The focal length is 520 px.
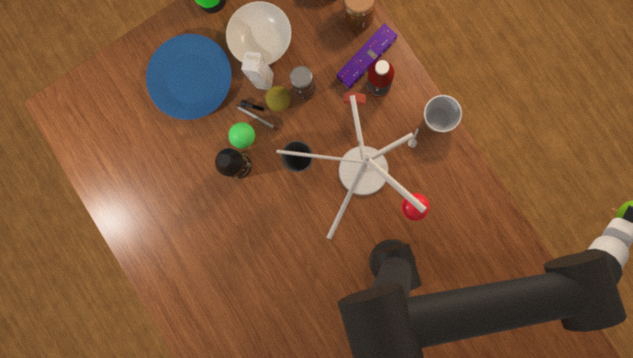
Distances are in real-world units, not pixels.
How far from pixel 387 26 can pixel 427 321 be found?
0.872 m

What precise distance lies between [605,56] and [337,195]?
61.57 inches

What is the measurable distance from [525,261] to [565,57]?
1.295 m

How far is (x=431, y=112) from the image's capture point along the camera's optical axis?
1.331 m

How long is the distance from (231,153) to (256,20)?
0.385m

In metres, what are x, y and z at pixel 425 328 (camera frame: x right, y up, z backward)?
(0.134, -0.185, -0.646)

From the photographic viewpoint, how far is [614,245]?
81.6 cm

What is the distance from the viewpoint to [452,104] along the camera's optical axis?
1271mm

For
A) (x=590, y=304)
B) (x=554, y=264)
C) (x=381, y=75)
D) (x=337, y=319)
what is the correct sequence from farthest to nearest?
(x=337, y=319)
(x=381, y=75)
(x=554, y=264)
(x=590, y=304)

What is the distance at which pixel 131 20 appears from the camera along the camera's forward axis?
7.795 feet

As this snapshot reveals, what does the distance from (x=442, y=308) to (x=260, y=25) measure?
0.964 metres

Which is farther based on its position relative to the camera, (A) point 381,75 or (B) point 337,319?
(B) point 337,319

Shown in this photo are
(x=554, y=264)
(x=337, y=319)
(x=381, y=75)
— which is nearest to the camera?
(x=554, y=264)

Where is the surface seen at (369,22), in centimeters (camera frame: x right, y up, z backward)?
(13.3, 39.6, -132.3)

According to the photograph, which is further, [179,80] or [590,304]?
[179,80]

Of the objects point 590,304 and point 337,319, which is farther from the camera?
point 337,319

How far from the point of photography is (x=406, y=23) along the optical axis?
2283 mm

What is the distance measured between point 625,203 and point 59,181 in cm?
223.0

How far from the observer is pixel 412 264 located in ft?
3.718

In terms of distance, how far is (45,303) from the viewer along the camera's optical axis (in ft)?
7.653

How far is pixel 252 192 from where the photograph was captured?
53.46 inches

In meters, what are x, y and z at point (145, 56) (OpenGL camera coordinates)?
(-0.457, 0.329, -1.400)

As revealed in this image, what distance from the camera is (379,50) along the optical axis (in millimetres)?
1313
